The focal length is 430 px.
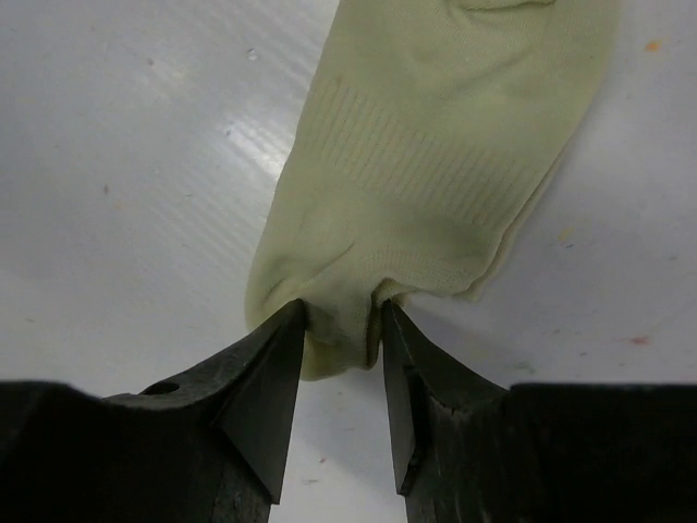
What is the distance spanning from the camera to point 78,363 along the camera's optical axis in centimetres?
19.0

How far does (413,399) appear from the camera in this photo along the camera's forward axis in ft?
0.25

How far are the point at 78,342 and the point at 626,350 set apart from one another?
22.0cm

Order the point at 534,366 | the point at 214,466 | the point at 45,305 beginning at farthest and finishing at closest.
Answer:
the point at 45,305, the point at 534,366, the point at 214,466

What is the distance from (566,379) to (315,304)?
95 mm

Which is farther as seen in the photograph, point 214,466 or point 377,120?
point 377,120

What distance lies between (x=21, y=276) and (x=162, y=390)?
0.15 metres

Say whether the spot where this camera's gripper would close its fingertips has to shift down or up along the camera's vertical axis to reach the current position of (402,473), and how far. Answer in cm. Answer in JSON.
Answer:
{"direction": "down", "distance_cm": 2.8}

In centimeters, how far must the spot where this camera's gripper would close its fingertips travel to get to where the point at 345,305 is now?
0.4

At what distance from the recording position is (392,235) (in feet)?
0.47

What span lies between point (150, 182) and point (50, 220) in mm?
50

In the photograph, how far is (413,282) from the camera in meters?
0.14

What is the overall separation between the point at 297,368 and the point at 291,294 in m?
0.03

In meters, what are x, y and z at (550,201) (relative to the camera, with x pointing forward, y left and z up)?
(0.136, -0.062, 0.019)

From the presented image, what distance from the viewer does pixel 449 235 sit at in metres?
0.14

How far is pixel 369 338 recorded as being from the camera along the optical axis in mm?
160

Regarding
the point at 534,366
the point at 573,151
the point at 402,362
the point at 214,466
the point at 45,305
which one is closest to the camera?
the point at 214,466

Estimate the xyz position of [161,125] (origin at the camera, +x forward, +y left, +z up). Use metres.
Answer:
(0.149, 0.069, 0.047)

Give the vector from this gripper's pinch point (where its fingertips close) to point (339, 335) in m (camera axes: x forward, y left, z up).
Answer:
(0.009, 0.001, -0.010)

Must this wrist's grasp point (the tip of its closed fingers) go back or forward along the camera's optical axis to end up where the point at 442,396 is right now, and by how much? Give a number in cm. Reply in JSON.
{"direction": "back", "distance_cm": 7.8}

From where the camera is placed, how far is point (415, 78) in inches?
5.09

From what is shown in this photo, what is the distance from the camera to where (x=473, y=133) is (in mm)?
129

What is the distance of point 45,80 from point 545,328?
198 mm

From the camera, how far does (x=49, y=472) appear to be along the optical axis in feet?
0.11

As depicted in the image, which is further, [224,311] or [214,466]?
[224,311]

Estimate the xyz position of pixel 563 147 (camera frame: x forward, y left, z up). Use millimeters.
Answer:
(128, -62, 34)

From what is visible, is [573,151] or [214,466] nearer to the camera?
[214,466]
